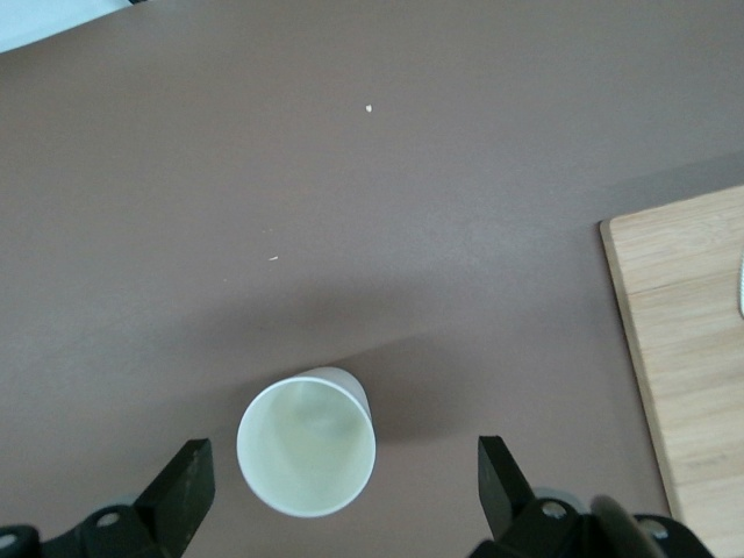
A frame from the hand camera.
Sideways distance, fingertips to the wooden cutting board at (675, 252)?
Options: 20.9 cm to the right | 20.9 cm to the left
20.9 cm to the right

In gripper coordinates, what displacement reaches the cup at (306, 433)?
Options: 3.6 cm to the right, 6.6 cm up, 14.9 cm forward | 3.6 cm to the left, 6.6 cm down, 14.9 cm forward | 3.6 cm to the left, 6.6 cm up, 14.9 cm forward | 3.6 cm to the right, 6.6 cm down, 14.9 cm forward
3.6 cm to the left, 6.6 cm down, 14.9 cm forward

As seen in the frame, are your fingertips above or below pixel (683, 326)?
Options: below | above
below

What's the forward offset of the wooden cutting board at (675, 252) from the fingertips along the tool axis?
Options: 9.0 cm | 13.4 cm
13.4 cm

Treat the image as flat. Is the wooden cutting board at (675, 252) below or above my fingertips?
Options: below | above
above

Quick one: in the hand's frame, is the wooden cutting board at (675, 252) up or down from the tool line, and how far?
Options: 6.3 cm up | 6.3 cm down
6.3 cm up

